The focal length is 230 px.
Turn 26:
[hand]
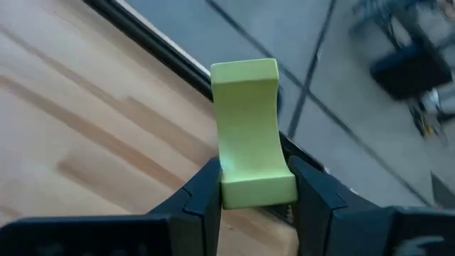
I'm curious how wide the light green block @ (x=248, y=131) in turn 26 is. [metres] approximately 0.028 m
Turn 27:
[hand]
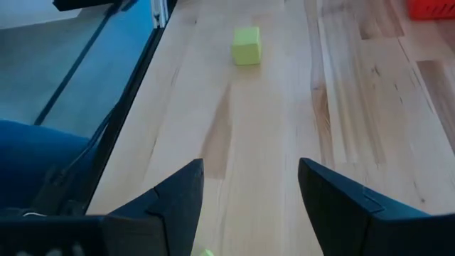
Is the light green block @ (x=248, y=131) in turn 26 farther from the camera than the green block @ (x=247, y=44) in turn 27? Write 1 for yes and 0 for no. 0
